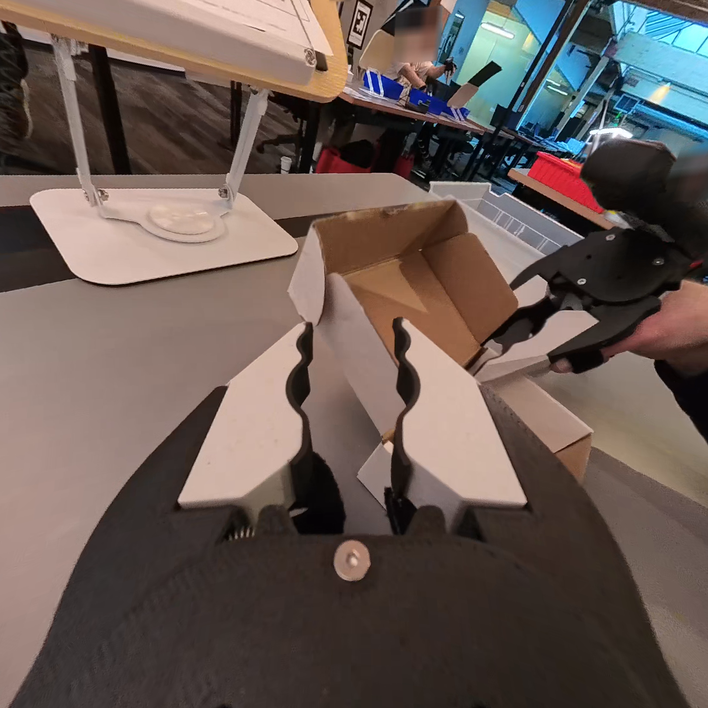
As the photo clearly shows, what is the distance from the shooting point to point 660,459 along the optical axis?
328 mm

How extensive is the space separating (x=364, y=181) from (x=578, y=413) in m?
0.60

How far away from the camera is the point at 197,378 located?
22.0 centimetres

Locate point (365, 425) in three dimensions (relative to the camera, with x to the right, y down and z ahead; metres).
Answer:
(0.009, 0.057, 0.239)

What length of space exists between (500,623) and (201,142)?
10.839 ft

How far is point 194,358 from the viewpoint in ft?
0.76

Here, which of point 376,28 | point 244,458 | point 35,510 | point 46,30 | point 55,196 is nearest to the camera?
point 244,458

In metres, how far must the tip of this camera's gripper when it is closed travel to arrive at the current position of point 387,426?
0.06

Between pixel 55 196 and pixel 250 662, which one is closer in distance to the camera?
pixel 250 662

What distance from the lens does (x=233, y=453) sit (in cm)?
7.2

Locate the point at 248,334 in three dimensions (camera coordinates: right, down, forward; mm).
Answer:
(-94, -18, 264)

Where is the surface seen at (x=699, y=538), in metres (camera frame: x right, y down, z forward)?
(0.314, 0.168, 0.270)

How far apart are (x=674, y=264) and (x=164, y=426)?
35.0 centimetres

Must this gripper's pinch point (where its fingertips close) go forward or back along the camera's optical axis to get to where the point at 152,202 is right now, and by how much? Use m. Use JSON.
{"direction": "forward", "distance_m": 0.185}

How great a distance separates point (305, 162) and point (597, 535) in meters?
2.75

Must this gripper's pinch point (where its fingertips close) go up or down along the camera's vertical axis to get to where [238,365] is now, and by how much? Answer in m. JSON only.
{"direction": "down", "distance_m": 0.025}

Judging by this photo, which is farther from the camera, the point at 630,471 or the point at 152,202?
the point at 152,202

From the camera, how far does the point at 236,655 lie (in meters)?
0.04

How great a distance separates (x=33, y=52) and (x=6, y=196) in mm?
4219

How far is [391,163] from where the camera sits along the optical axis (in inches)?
118.37

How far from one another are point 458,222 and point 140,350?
26.9cm

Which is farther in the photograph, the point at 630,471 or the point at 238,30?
the point at 630,471

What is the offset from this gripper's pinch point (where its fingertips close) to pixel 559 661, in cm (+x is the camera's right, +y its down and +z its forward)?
(2.7, 5.6, -11.2)

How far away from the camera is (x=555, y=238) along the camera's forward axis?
0.50m

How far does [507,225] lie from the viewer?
53.3cm

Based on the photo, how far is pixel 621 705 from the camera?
1.42 inches

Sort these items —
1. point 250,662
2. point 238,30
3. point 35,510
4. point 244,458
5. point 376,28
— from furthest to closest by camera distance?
point 376,28 → point 238,30 → point 35,510 → point 244,458 → point 250,662
